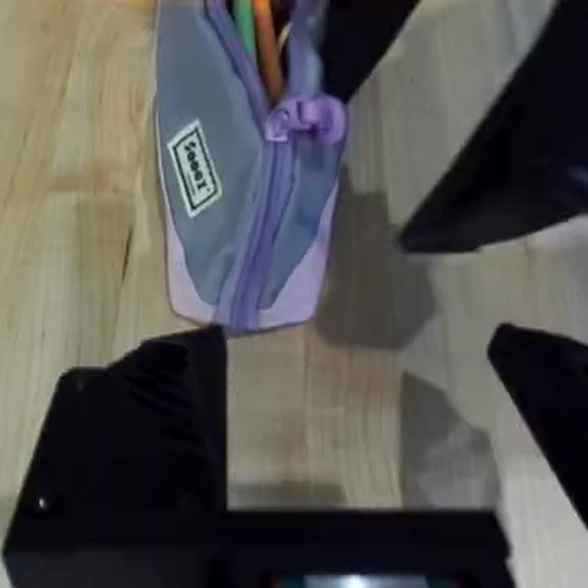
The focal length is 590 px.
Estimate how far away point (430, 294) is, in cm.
30.3
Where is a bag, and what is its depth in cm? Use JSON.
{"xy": [245, 182], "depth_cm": 23.7}
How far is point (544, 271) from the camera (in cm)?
31.3
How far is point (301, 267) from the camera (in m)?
0.27
